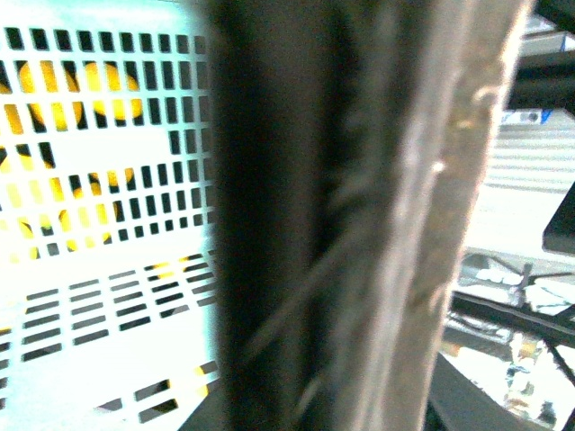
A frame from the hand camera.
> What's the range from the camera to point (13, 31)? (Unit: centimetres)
22.2 cm from the camera.
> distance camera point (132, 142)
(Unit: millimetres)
It's 281 mm away.
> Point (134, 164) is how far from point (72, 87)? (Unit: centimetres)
About 6.7 cm apart.
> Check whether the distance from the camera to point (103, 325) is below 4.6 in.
no
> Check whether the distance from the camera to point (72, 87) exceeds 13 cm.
yes
